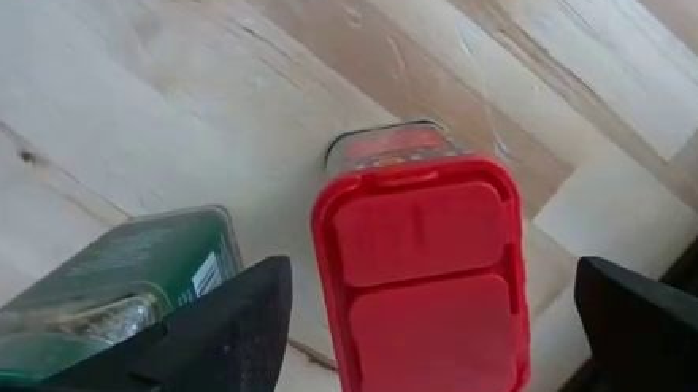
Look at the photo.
Of pixel (227,230) and the red-topped container near (419,283), the one in front from the camera's view is the red-topped container near (419,283).
Of pixel (333,108) and the green-lidded jar near (111,291), the one in front from the camera's view is the green-lidded jar near (111,291).
Of pixel (464,19) and pixel (314,313), the one in front from the camera's view is pixel (464,19).
